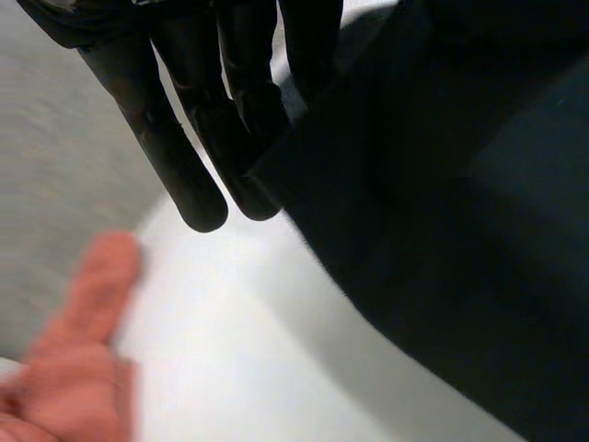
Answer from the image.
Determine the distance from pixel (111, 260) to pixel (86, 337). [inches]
4.2 inches or so.
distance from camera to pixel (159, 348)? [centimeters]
That's 35.9 centimeters.
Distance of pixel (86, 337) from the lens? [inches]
The camera is 16.0 inches from pixel (86, 337).
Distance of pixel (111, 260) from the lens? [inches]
Around 18.8 inches.
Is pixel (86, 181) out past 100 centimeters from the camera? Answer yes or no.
No.
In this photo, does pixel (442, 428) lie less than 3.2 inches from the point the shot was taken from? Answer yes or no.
No.
